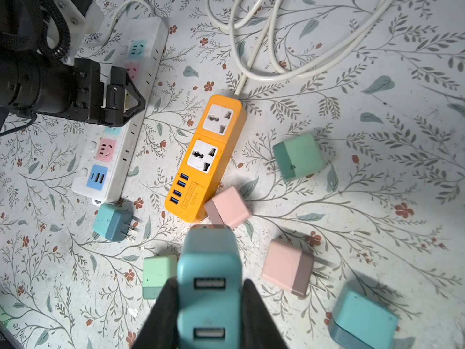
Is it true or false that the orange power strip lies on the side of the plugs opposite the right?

True

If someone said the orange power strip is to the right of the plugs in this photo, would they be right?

No

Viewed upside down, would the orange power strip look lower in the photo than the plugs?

Yes

